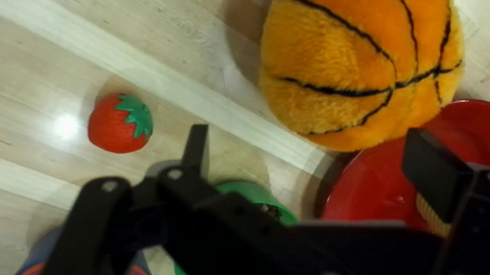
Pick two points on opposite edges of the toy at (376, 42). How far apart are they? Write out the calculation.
True size: about 13.0 cm
Endpoints: (259, 83), (458, 15)
Size in the image = sqrt((458 - 259)^2 + (83 - 15)^2) = 210 px
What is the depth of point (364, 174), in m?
0.37
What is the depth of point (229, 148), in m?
0.33
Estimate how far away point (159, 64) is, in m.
0.28
